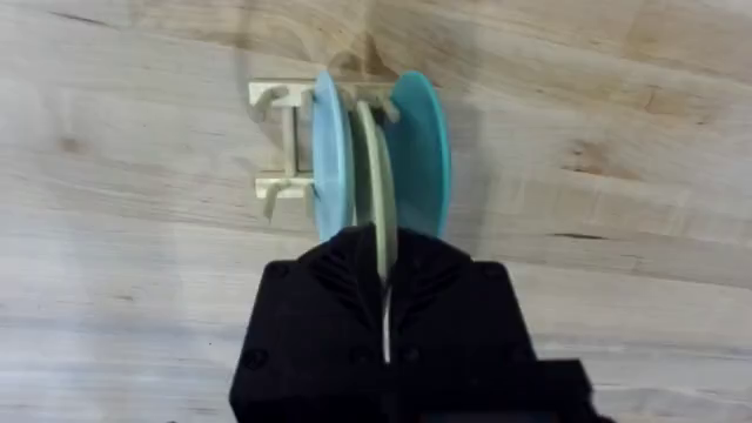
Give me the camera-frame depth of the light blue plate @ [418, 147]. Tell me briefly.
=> 0.242 m or so.
